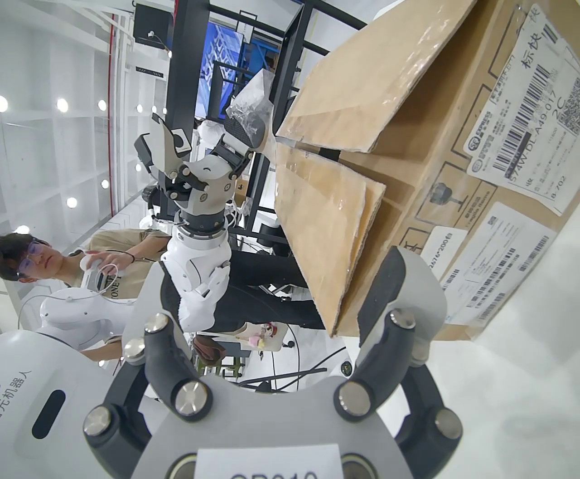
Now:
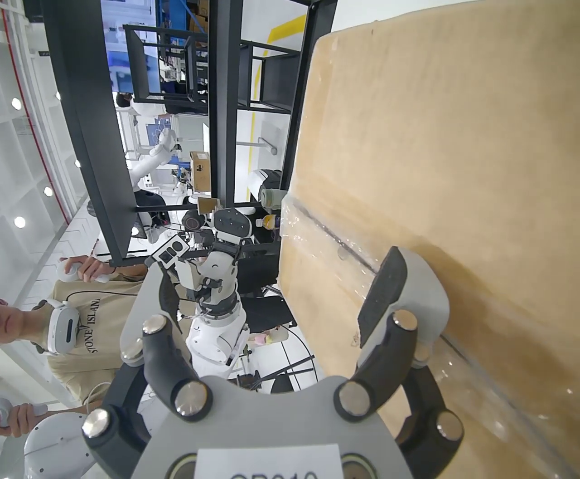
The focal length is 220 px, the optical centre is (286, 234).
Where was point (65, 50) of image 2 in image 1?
[177, 65]
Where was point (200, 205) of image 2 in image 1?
[232, 198]
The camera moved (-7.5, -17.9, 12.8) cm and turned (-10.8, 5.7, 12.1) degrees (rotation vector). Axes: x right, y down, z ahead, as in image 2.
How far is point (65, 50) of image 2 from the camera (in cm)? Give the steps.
Same point in image 1: (177, 65)
Lens distortion: too large to triangulate
Depth by eye ≈ 36.3 cm
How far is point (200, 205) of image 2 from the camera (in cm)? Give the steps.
Same point in image 1: (232, 198)
Lens distortion: small
With the camera's turn undone = (232, 198) rotated by (10.8, -5.7, -12.1) degrees = (194, 168)
Shift in y = 168 − 205 = -37 px
Pixels from centre = 168 − 234 = -66 px
Depth = (focal length × move down − pixels from centre × move ahead) / shift = (220 × (-17.9) − (-66) × 12.8) / (-37) = (-3938 − (-844.8)) / (-37) = -3093.2 / (-37) = 83.6 cm
